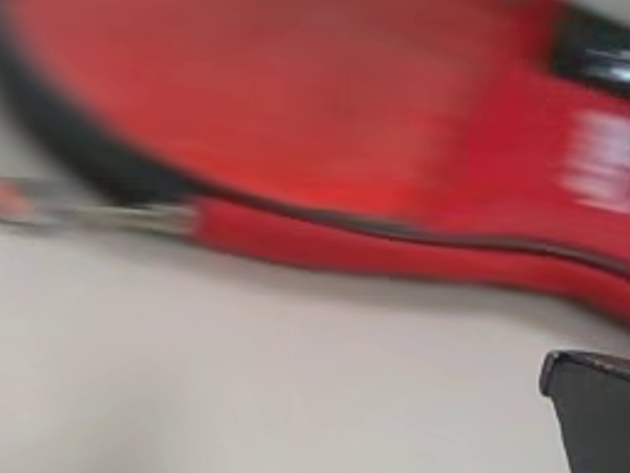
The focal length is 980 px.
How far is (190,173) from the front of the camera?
239mm

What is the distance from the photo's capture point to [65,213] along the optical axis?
0.23 metres

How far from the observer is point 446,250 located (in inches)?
9.72

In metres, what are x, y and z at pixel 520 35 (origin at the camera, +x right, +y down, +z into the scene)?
(0.063, -0.062, 0.324)

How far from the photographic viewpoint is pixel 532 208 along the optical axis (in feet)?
0.87

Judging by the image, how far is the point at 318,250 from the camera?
0.24m

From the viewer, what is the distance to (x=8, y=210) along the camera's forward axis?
0.23 metres

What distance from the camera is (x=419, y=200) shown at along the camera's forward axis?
25.8 centimetres

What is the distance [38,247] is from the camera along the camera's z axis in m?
0.22

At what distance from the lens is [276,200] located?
0.24 m
